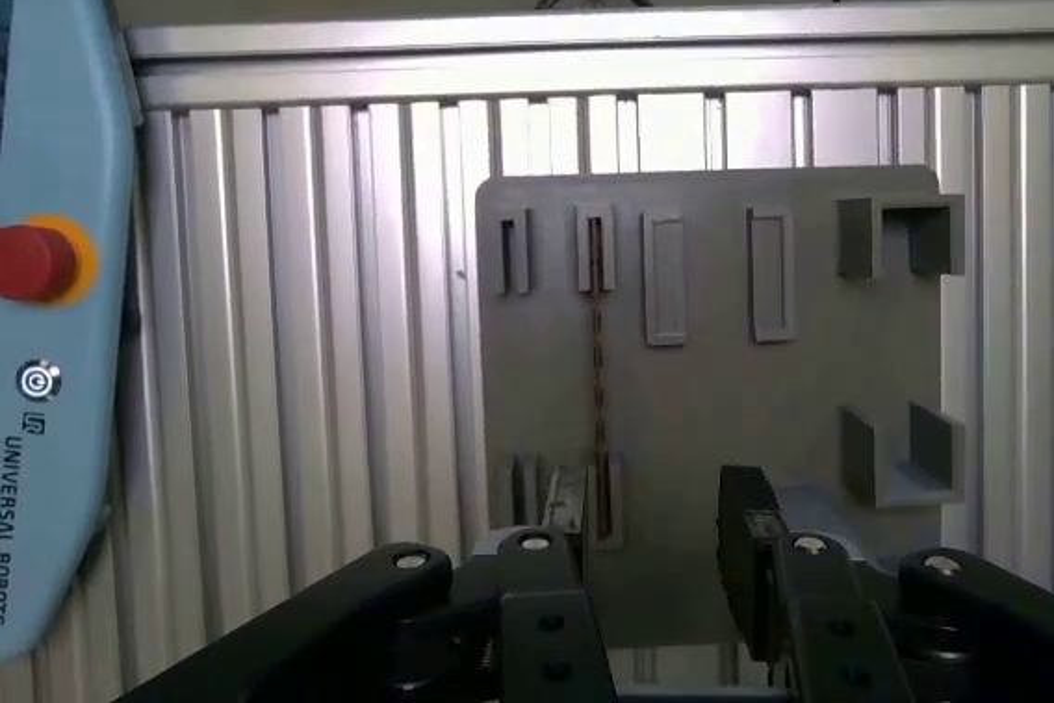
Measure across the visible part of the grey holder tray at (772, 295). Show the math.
Physical size ~ 20.4 cm
Edge pixels: (485, 414), (937, 399)
Size in the image = sqrt((937 - 485)**2 + (414 - 399)**2) = 452 px
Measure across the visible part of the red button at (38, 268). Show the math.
Physical size ~ 2.8 cm
Edge pixels: (38, 227), (38, 301)
Size in the image = 301 - 227 = 74 px
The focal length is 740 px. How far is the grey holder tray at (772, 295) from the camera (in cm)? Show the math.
Depth = focal length * physical size / size in the image = 740 * 20.4 / 452 = 33.4 cm
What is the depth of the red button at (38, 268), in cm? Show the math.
Depth = focal length * physical size / size in the image = 740 * 2.8 / 74 = 28.0 cm
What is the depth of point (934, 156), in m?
0.333
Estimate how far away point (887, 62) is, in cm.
33.0
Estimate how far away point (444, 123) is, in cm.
32.8
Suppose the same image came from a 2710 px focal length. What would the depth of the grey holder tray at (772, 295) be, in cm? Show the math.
Depth = focal length * physical size / size in the image = 2710 * 20.4 / 452 = 122.3 cm
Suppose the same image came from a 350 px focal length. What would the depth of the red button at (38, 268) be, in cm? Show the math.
Depth = focal length * physical size / size in the image = 350 * 2.8 / 74 = 13.2 cm
